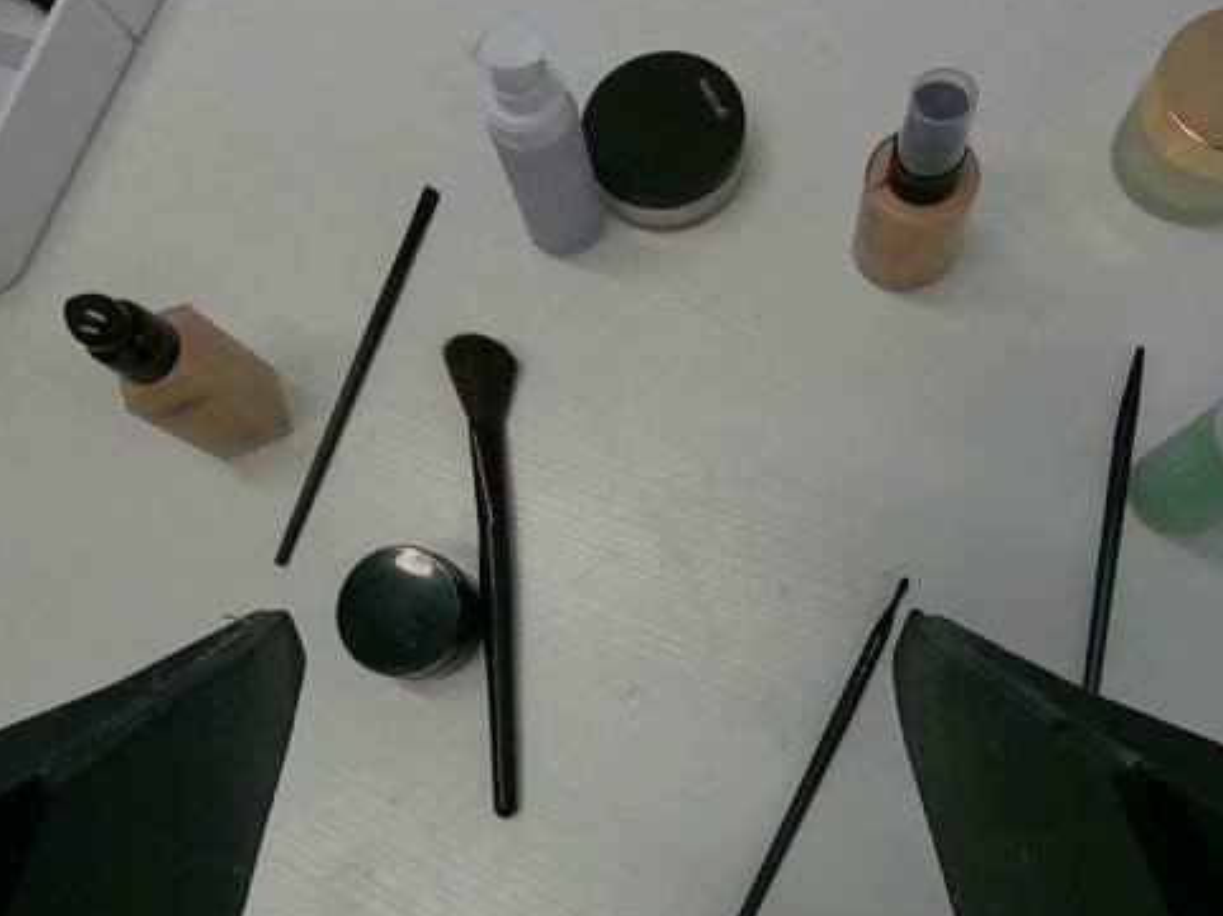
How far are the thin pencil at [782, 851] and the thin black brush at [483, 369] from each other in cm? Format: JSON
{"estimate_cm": 19.9}
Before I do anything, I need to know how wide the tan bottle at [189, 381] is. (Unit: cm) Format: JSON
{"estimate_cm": 4.0}
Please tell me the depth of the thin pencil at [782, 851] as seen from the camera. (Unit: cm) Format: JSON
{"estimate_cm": 33.0}
